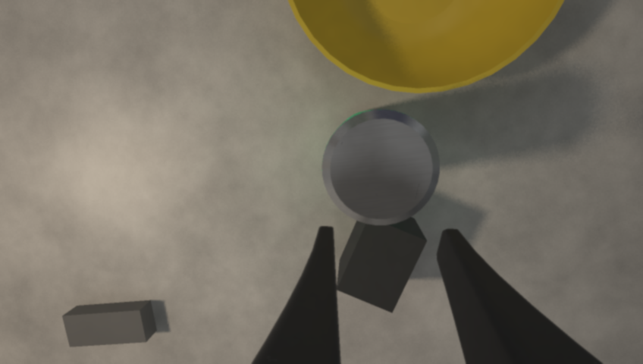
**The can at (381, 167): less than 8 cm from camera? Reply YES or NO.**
NO

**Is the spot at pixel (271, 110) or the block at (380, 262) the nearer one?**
the block at (380, 262)

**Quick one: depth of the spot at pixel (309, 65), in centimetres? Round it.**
The depth is 30 cm.

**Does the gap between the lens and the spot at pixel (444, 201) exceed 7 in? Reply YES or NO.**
YES

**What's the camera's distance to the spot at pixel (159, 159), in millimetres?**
Close to 321 mm.

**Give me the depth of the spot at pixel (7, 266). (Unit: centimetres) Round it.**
About 35 cm.

